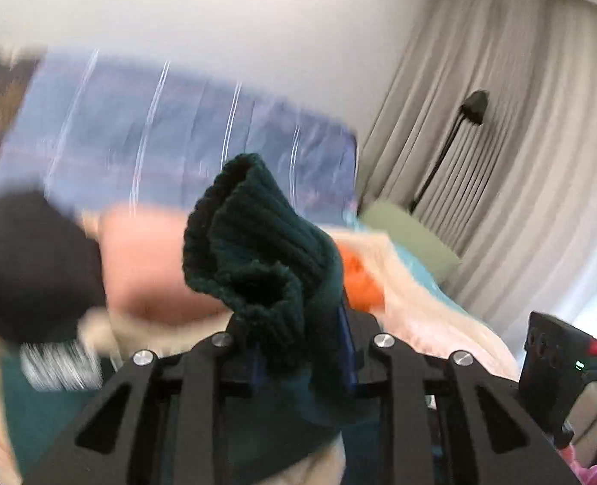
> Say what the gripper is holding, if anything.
The gripper is holding a dark green piece of ribbed fabric.
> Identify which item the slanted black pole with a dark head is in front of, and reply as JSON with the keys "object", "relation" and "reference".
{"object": "slanted black pole with a dark head", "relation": "in front of", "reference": "curtain"}
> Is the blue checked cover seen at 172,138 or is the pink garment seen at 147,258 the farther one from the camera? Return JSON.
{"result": "blue checked cover"}
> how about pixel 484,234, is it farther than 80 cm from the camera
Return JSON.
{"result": true}
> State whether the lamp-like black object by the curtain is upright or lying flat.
It is upright, leaning at a slant.
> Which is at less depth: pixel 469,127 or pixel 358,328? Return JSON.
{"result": "pixel 358,328"}
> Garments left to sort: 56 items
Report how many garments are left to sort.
There are 56 items left to sort.
